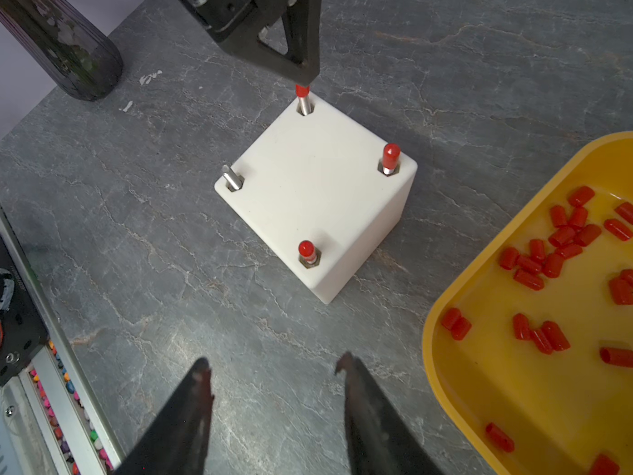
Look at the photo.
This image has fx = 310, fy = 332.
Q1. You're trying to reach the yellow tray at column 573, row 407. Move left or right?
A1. right

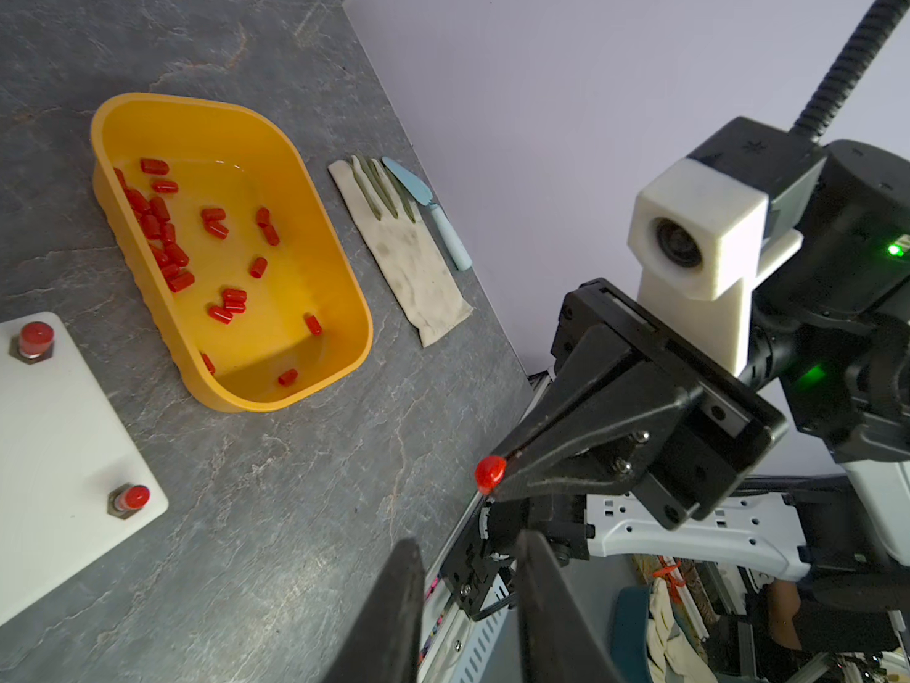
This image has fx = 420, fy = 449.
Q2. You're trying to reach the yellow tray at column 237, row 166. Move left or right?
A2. left

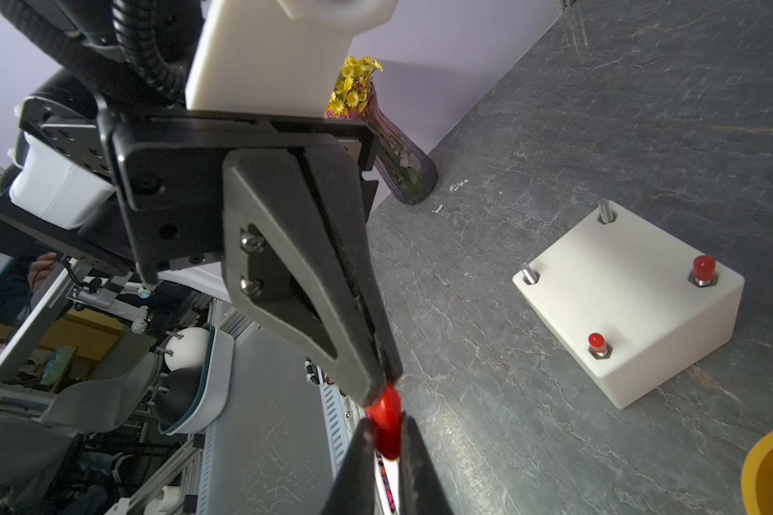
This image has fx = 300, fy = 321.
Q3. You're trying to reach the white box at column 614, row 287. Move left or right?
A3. right

